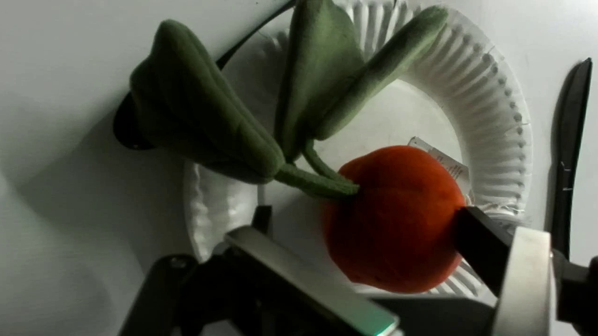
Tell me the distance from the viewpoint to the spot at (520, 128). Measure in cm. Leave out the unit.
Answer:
21.9
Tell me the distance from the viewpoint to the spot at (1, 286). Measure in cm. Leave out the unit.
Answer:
18.5
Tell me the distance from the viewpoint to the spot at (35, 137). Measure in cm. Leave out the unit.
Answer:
17.7
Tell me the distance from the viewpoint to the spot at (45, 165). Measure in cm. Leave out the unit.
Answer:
18.0
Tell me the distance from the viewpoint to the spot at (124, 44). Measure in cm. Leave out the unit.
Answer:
17.9
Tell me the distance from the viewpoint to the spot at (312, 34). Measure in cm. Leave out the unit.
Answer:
14.3
